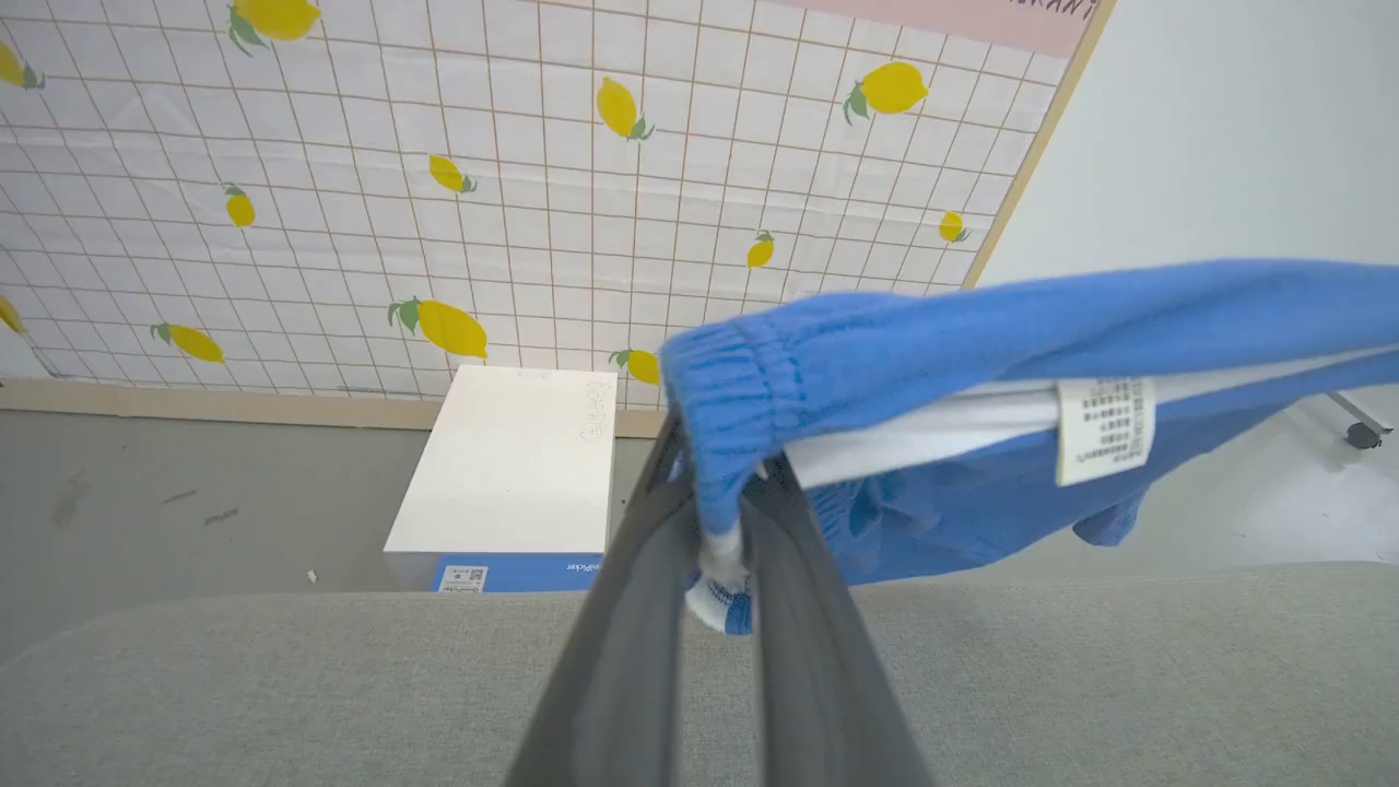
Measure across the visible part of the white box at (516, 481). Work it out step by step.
True span ≈ 21.9 cm
Endpoints: (412, 476), (609, 486)
Span in the image = √((609 − 412)² + (486 − 476)²) = 197 px
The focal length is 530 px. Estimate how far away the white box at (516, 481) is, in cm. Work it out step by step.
Distance = focal length × true span ÷ span in the image = 530 × 21.9 ÷ 197 = 58.9 cm
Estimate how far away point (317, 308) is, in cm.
64.6
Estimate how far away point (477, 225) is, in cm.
59.6
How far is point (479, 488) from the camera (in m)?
0.589
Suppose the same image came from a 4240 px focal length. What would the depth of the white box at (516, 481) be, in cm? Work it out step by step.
Distance = focal length × true span ÷ span in the image = 4240 × 21.9 ÷ 197 = 471.4 cm
